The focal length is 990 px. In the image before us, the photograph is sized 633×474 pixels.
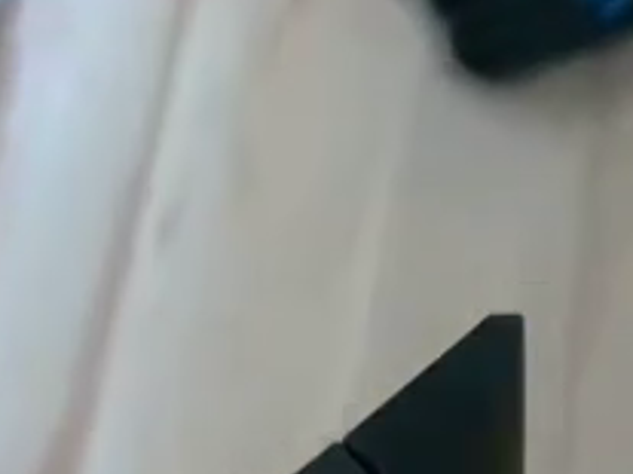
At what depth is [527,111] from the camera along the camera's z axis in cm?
31.5

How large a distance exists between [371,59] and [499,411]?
0.268m

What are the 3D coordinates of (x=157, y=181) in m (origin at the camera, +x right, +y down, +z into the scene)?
(-0.053, -0.019, 0.365)

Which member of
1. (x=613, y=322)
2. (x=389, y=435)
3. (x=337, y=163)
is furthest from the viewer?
(x=337, y=163)

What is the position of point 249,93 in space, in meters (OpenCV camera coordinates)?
(-0.022, -0.050, 0.358)

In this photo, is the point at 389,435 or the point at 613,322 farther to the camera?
the point at 613,322

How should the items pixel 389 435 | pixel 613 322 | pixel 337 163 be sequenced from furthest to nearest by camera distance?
1. pixel 337 163
2. pixel 613 322
3. pixel 389 435

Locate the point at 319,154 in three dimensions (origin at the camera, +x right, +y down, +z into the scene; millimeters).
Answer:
(2, -28, 342)

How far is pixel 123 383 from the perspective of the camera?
0.354m

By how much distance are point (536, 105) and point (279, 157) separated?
90mm

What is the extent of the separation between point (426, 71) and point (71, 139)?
134mm

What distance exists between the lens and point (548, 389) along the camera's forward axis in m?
0.295

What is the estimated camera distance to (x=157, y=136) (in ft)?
1.211

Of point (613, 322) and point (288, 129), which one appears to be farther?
point (288, 129)

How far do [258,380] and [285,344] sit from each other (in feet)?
0.048

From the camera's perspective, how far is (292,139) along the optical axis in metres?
0.347

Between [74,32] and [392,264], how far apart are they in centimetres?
15.6

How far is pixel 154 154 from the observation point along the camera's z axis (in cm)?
36.8

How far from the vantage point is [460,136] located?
32.3 cm

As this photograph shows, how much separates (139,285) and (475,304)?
119 mm

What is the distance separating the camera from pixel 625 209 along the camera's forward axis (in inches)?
11.65

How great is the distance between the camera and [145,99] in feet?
1.227
